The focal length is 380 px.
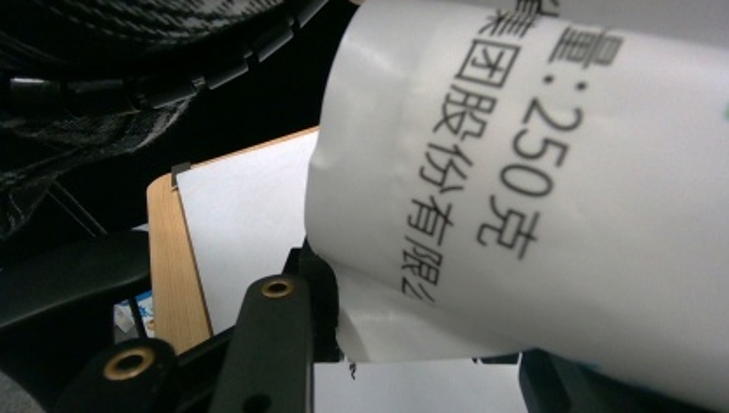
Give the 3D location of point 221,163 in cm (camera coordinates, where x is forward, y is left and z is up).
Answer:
(38.4, 14.5, 4.3)

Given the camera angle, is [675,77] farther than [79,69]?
No

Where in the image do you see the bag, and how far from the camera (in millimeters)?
(537,188), 51 millimeters

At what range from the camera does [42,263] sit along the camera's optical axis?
337 millimetres

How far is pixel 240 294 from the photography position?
245 mm

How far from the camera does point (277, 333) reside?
0.062 metres

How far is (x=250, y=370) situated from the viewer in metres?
0.055

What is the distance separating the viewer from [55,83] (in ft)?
0.247

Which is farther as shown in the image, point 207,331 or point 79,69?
point 207,331

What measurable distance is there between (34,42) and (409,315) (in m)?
0.087

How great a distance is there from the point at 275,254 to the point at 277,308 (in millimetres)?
208

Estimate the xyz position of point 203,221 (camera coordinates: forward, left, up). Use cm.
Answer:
(31.4, 13.3, -1.2)

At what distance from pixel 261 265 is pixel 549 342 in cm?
22.9

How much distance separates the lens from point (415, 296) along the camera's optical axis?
6.9 cm

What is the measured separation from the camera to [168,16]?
0.063m

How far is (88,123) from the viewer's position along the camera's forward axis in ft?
0.315

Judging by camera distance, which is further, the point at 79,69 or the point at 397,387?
the point at 397,387

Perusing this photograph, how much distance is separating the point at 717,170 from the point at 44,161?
15.6 centimetres
